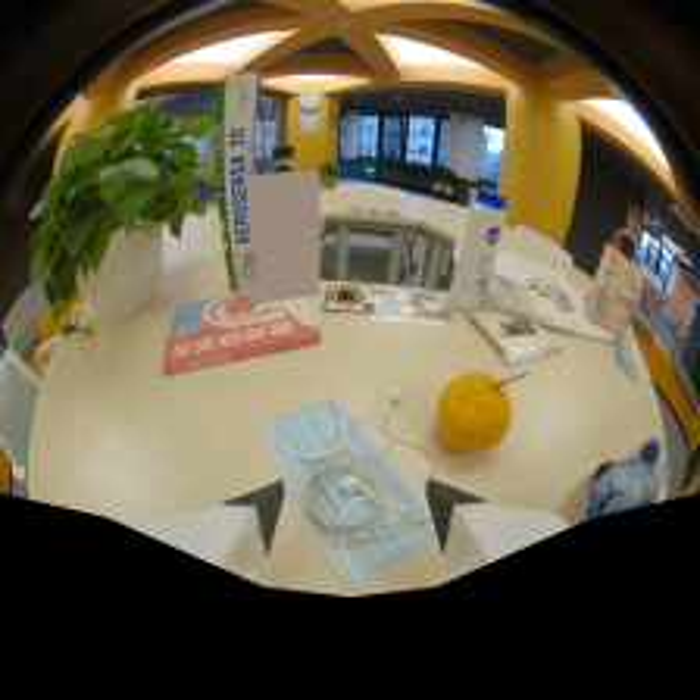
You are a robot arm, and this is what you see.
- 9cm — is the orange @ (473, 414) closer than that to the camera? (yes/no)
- No
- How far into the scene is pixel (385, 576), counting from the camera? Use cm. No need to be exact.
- It's 15cm away.
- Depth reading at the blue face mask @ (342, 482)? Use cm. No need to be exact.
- The blue face mask @ (342, 482) sits about 20cm away.
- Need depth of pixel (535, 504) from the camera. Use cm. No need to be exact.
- About 19cm from the camera.
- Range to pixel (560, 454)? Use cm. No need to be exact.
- It's roughly 22cm from the lens.
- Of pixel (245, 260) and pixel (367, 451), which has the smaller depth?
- Going with pixel (367, 451).
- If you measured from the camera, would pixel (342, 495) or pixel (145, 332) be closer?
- Pixel (342, 495) sits closer.
